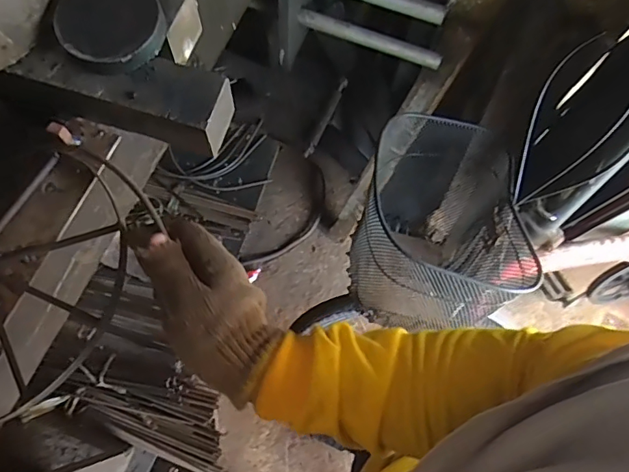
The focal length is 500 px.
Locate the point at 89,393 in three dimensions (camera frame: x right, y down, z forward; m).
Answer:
(-0.398, 0.278, 0.849)

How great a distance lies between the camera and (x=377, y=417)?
33.1 cm

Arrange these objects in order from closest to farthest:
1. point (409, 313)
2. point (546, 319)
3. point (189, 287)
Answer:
point (189, 287), point (409, 313), point (546, 319)

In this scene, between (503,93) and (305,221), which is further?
(305,221)

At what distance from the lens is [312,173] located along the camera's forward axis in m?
1.376

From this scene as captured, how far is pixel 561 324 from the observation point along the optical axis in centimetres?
136.4

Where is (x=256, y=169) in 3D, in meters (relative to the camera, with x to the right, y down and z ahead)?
(-0.120, -0.137, 1.021)

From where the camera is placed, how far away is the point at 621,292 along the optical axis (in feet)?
3.988

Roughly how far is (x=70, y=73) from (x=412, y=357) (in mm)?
331

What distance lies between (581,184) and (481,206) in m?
0.339

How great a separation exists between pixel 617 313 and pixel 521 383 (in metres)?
1.236

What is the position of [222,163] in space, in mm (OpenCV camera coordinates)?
(-190, -149, 1014)

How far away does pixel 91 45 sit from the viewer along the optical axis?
1.198ft

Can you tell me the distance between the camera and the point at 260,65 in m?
1.041

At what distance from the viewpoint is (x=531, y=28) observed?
0.858m

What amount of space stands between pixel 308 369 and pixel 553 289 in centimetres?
117.4

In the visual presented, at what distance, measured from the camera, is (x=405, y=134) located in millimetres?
1094

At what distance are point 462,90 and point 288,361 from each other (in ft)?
2.765

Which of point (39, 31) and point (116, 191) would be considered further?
point (116, 191)

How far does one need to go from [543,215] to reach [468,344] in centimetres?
48.6

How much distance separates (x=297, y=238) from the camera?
1.383 meters

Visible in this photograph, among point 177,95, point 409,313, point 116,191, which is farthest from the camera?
point 409,313

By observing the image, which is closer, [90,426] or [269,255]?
[90,426]
